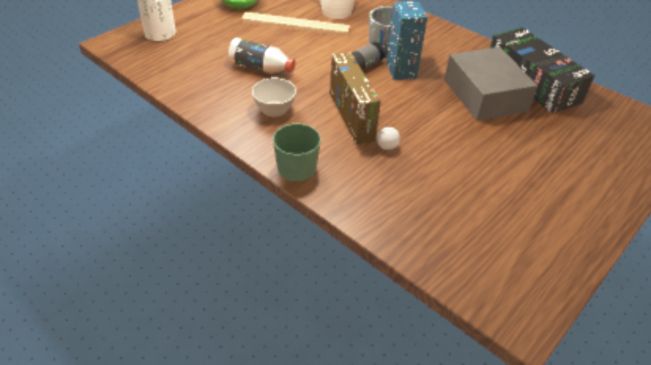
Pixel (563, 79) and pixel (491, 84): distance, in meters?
0.146
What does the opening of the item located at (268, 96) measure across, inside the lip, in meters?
0.085
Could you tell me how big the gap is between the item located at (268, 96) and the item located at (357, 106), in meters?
0.081
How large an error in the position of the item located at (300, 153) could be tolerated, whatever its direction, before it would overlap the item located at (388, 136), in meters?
0.121
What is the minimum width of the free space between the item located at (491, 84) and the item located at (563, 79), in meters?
0.012
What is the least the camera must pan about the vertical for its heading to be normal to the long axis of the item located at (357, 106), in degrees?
73
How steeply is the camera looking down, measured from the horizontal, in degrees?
45
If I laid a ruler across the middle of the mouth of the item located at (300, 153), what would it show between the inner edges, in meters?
0.081
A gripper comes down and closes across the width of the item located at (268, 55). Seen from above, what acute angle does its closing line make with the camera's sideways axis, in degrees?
69
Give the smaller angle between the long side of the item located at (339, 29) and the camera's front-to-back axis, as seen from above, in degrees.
80
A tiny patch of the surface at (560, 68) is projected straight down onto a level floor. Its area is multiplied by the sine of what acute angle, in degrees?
90
